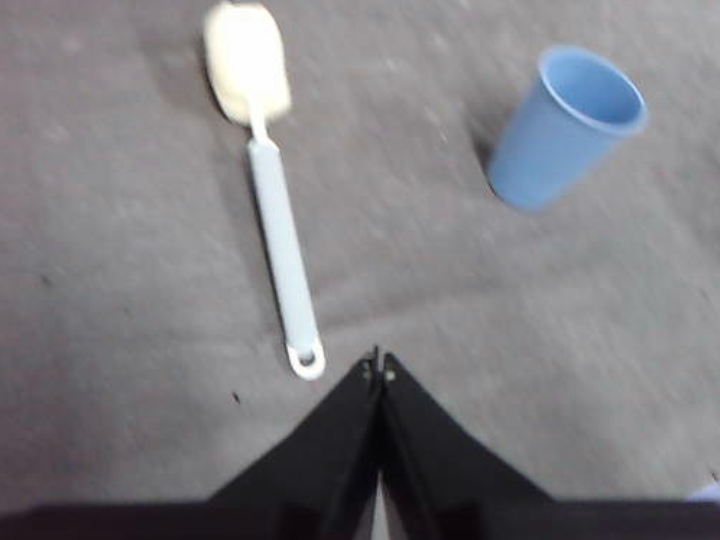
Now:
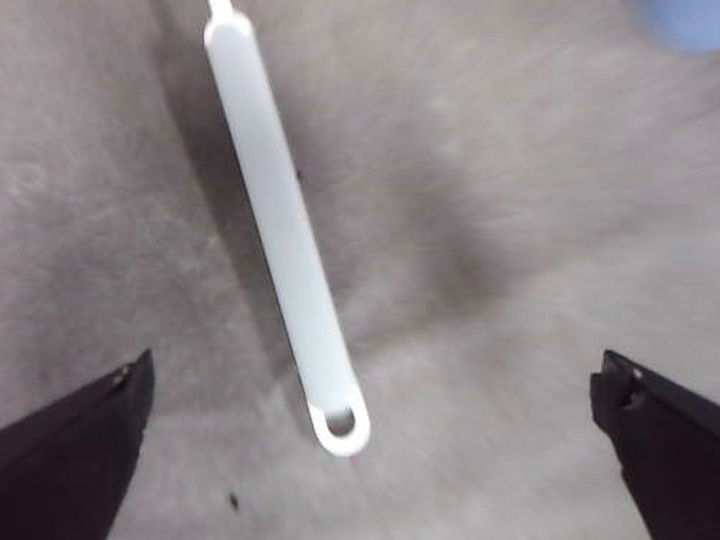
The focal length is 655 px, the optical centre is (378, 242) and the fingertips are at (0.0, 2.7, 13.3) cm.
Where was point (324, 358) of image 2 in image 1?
[301, 322]
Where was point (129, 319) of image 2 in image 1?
[182, 289]
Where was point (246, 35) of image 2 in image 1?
[275, 151]
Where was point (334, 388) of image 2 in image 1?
[305, 339]
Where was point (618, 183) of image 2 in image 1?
[472, 264]
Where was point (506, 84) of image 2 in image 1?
[414, 206]
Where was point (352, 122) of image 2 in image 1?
[323, 210]
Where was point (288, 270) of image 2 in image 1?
[285, 272]
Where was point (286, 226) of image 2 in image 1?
[287, 249]
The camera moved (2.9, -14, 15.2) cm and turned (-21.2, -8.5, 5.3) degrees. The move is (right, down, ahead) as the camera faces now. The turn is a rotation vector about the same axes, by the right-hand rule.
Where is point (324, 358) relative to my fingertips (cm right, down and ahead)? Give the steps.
In image 1: (301, 322)
Lens distortion: small
Without the rotation = (301, 322) rotated by (21.2, 8.5, -5.3) degrees = (395, 78)
Shift in y = 78 - 358 = -280 px
Pixels from centre = 78 - 242 = -164 px
Depth = (focal length · move down - pixels from centre · move ahead) / shift = (655 · (-14) - (-164) · 15.2) / (-280) = (-9170 - (-2492.8)) / (-280) = -6677.2 / (-280) = 23.8 cm
Right of the camera = (x - centre x) · depth / focal length = (324 - 378) · 23.8 / 655 = -2.0 cm
Down from the camera = (y - centre y) · depth / focal length = (358 - 242) · 23.8 / 655 = 4.2 cm
Offset = (right, down, depth) - fingertips = (-2.0, 4.2, 23.8) - (0.0, 2.7, 13.3) = (-2.0, 1.5, 10.5) cm
Between the fingers? no
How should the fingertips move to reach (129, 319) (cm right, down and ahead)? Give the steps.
In image 1: (182, 289)
Lens distortion: small
Without the rotation = (182, 289) rotated by (21.2, 8.5, -5.3) degrees = (273, 57)
Shift in y = 57 - 319 = -262 px
Pixels from centre = 57 - 242 = -185 px
Depth = (focal length · move down - pixels from centre · move ahead) / shift = (655 · (-14) - (-185) · 15.2) / (-262) = (-9170 - (-2812)) / (-262) = -6358 / (-262) = 24.3 cm
Right of the camera = (x - centre x) · depth / focal length = (129 - 378) · 24.3 / 655 = -9.2 cm
Down from the camera = (y - centre y) · depth / focal length = (319 - 242) · 24.3 / 655 = 2.9 cm
Offset = (right, down, depth) - fingertips = (-9.2, 2.9, 24.3) - (0.0, 2.7, 13.3) = (-9.2, 0.2, 11.0) cm
Between the fingers? no
